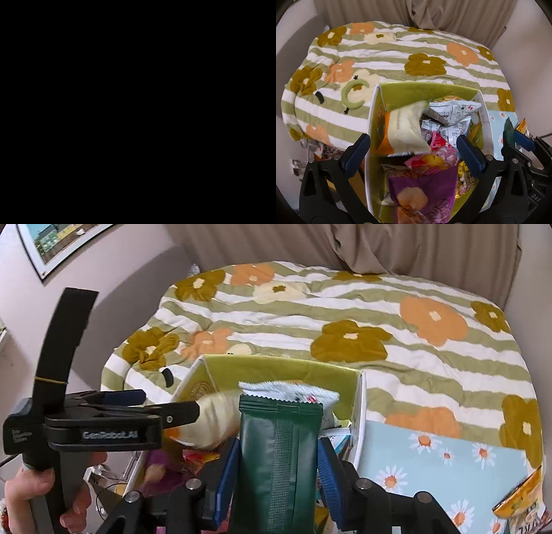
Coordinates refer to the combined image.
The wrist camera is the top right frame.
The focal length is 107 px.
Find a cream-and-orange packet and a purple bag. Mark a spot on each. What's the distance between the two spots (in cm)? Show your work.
Cream-and-orange packet: at (405, 132), depth ≈ 17.5 cm
Purple bag: at (423, 195), depth ≈ 10.3 cm
Gap in the image plane ≈ 7.7 cm
Depth gap = 17.5 - 10.3 = 7.2 cm
Distance = √(gap in the image plane² + depth gap²) = √(7.7² + 7.2²) = 10.5 cm
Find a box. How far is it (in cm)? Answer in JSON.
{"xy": [428, 89], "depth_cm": 23.9}
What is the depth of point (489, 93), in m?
0.63
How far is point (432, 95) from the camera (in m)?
0.26
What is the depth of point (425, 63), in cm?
62.8
